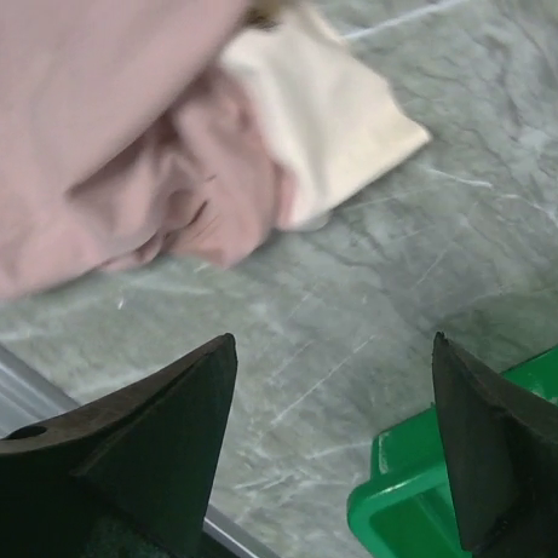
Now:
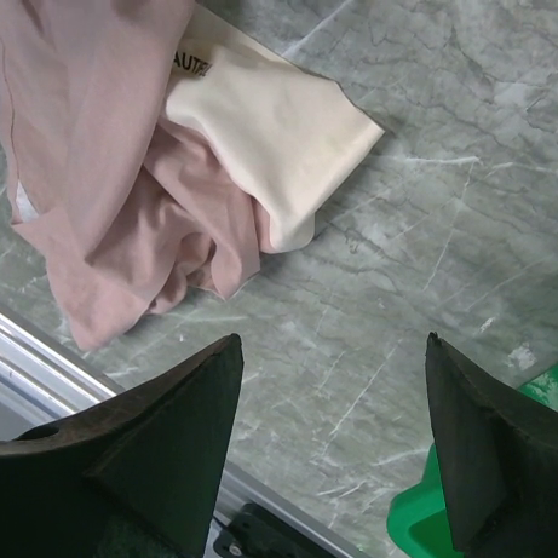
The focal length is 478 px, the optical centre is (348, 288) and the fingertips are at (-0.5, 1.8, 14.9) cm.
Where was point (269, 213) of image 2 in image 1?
[302, 188]
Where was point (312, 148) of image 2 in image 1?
[359, 136]
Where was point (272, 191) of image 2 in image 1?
[314, 168]
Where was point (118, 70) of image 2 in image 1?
out of view
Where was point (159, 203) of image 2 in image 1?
[163, 151]
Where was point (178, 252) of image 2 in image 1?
[168, 207]
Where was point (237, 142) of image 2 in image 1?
[292, 108]
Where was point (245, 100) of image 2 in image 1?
[309, 69]
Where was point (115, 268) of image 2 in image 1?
[96, 210]
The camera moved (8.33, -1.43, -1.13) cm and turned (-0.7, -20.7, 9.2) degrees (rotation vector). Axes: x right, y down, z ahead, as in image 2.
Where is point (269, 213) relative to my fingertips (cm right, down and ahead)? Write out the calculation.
Same point in image 1: (302, 188)
Lens distortion: small
With the camera's turn undone = (302, 188) rotated by (0.7, 20.7, -9.2) degrees = (460, 174)
Disparity in x = 460 - 269 = 191 px
Pixels from centre = 460 - 348 = 112 px
Depth = (focal length * move right - pixels from centre * move ahead) / disparity = (478 * 8.33 - 112 * (-1.13)) / 191 = (3981.74 - (-126.56)) / 191 = 4108.3 / 191 = 21.5 cm
Right of the camera = (x - centre x) * depth / focal length = (269 - 348) * 21.5 / 478 = -3.6 cm
Down from the camera = (y - centre y) * depth / focal length = (213 - 288) * 21.5 / 478 = -3.4 cm
From the fingertips = (right, down, depth) - fingertips = (-3.6, -3.4, 21.5) - (-0.5, 1.8, 14.9) = (-3.1, -5.2, 6.6) cm
Between the fingers? no
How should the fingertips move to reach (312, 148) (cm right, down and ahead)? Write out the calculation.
Same point in image 1: (359, 136)
Lens distortion: small
With the camera's turn undone = (359, 136) rotated by (0.7, 20.7, -9.2) degrees = (513, 105)
Disparity in x = 513 - 312 = 201 px
Pixels from centre = 513 - 348 = 165 px
Depth = (focal length * move right - pixels from centre * move ahead) / disparity = (478 * 8.33 - 165 * (-1.13)) / 201 = (3981.74 - (-186.45)) / 201 = 4168.19 / 201 = 20.7 cm
Right of the camera = (x - centre x) * depth / focal length = (312 - 348) * 20.7 / 478 = -1.6 cm
Down from the camera = (y - centre y) * depth / focal length = (148 - 288) * 20.7 / 478 = -6.1 cm
From the fingertips = (right, down, depth) - fingertips = (-1.6, -6.1, 20.7) - (-0.5, 1.8, 14.9) = (-1.1, -7.9, 5.8) cm
Between the fingers? no
